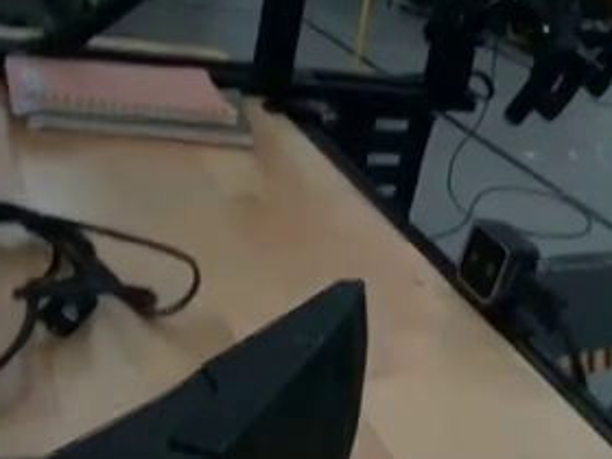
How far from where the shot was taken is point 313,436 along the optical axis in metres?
0.082

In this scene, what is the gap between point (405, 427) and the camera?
35.1 centimetres

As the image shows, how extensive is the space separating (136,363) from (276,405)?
313 mm

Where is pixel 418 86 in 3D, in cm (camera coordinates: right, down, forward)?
(13.9, -17.7, 86.4)

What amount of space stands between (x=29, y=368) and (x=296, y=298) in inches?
5.72

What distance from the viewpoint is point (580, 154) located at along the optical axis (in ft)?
10.979

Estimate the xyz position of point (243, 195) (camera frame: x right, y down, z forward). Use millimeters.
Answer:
(-44, -26, 562)

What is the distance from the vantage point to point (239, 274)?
0.458 m

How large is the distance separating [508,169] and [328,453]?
3.057m

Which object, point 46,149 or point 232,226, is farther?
point 46,149

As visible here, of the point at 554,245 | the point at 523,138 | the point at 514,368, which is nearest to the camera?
the point at 514,368

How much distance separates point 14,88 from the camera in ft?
2.079

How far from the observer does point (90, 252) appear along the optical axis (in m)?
0.435

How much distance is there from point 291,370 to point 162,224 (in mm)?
436

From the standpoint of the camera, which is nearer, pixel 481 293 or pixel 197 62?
pixel 481 293

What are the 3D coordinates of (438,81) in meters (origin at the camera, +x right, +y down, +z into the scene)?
(0.164, -0.184, 0.866)

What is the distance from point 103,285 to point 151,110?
268mm

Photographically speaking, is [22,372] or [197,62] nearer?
[22,372]

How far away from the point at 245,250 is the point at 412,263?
0.376 ft

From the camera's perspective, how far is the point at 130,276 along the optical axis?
438 mm

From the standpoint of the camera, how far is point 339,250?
1.665ft

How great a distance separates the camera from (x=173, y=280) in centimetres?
44.3

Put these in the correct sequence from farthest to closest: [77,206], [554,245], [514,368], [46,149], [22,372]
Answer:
[554,245]
[46,149]
[77,206]
[514,368]
[22,372]
